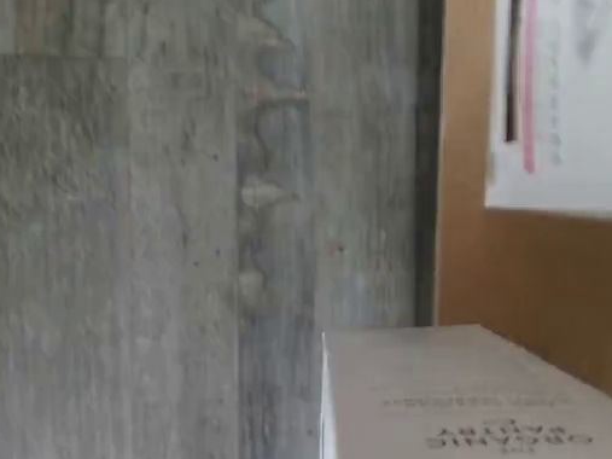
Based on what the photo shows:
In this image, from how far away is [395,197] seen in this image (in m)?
0.39

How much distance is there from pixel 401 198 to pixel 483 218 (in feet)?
0.25

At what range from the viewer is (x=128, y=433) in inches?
15.16

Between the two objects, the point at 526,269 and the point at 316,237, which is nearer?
the point at 526,269

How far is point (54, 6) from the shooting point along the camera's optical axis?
14.66 inches

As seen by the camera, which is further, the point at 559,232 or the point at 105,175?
the point at 105,175

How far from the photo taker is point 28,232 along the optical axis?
0.38 meters

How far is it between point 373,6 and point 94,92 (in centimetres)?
14.8

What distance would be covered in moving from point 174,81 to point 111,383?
16.0cm

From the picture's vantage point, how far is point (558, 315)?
32.0 centimetres

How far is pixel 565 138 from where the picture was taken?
22.2 cm

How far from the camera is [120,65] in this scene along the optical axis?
37.5cm

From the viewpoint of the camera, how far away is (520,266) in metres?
0.32

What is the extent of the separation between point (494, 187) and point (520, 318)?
0.06 meters

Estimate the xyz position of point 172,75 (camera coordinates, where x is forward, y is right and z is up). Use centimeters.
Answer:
(37.6, -6.8, 7.8)

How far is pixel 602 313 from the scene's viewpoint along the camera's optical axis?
32.0 centimetres

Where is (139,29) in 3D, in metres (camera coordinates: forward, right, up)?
(0.374, -0.083, 0.100)

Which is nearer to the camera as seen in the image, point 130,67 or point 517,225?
point 517,225

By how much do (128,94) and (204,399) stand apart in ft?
0.53

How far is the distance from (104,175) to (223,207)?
62mm

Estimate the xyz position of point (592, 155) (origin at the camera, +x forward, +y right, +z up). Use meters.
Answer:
(0.203, 0.080, 0.021)
